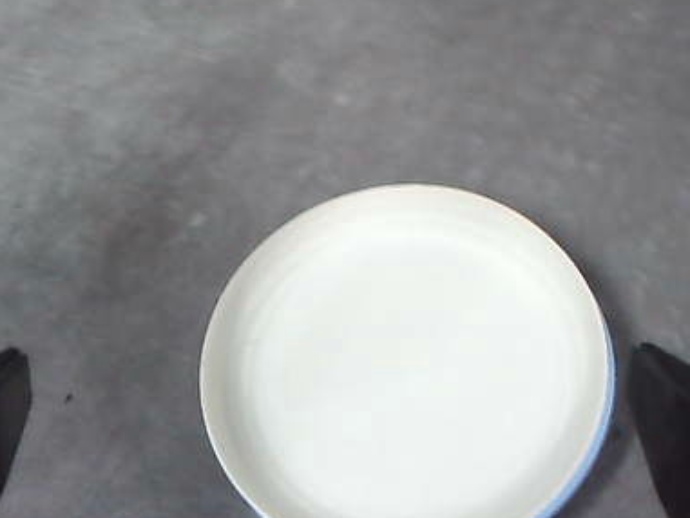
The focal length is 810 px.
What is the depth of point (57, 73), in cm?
70.1
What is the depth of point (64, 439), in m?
0.461
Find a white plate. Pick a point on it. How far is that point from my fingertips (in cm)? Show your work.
Where the fingertips would meet: pixel (334, 372), depth ≈ 12.3 cm
White plate: pixel (408, 368), depth ≈ 42.9 cm
Ahead = object depth - fingertip depth = 42.9 - 12.3 = 30.6 cm
Right of the fingertips ≈ 4.1 cm
Down from the fingertips ≈ 7.1 cm
Straight-line distance = √(ahead² + right² + down²) = √(30.6² + 4.1² + 7.1²) = 31.7 cm
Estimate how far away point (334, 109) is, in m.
0.583
